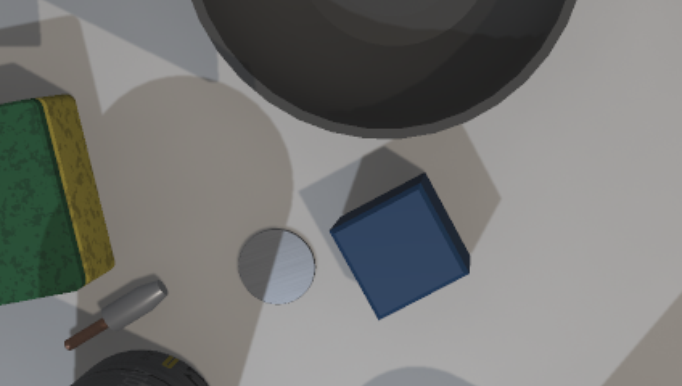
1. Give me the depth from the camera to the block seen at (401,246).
It's roughly 35.2 centimeters from the lens.
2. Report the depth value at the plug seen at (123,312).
That's 38.9 centimeters.
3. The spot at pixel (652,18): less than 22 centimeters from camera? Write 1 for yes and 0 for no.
0
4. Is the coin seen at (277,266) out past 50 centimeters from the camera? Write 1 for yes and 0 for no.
0
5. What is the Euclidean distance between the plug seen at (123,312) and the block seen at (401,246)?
It comes to 10.1 centimeters.
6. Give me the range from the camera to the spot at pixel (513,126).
37.4 centimeters, roughly.
